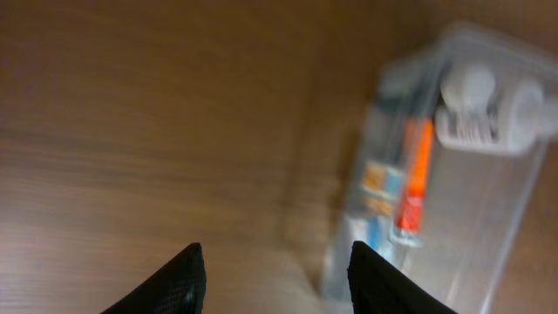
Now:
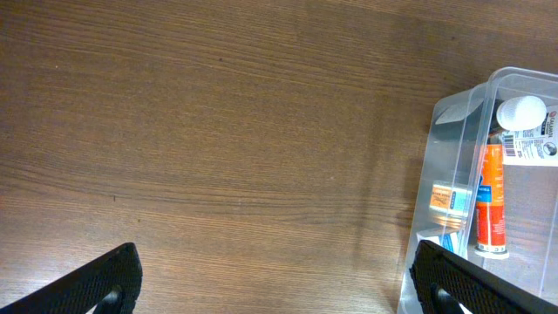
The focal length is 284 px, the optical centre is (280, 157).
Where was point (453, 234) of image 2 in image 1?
[381, 217]
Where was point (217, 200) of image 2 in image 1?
[113, 170]
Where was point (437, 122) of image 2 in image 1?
[379, 90]
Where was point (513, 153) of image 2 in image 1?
[455, 134]
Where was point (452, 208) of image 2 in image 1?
[384, 190]
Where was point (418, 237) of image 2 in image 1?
[347, 220]
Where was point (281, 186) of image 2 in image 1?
[194, 156]
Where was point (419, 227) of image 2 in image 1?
[349, 208]
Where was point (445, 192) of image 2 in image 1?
[379, 173]
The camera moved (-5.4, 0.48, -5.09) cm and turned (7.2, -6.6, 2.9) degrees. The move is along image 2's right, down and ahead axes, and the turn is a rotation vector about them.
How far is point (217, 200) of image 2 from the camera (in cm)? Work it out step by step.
Match in image 1: (113, 170)
Lens distortion: small
Without the rotation = (113, 170) rotated by (-7.2, 6.6, -2.9) degrees = (154, 212)
Shift in x = 154 − 217 = -63 px
Pixels from centre = 154 − 280 = -126 px
Depth = (focal length × move right − pixels from centre × move ahead) ÷ shift = (284 × (-5.4) − (-126) × (-5.09)) ÷ (-63) = (-1533.6 − 641.34) ÷ (-63) = -2174.94 ÷ (-63) = 34.5 cm
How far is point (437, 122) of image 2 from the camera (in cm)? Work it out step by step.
Match in image 1: (379, 90)
Lens distortion: small
Without the rotation = (379, 90) rotated by (-7.2, 6.6, -2.9) degrees = (412, 119)
Shift in x = 412 − 437 = -25 px
Pixels from centre = 412 − 280 = 132 px
Depth = (focal length × move right − pixels from centre × move ahead) ÷ shift = (284 × (-5.4) − 132 × (-5.09)) ÷ (-25) = (-1533.6 − (-671.88)) ÷ (-25) = -861.72 ÷ (-25) = 34.5 cm
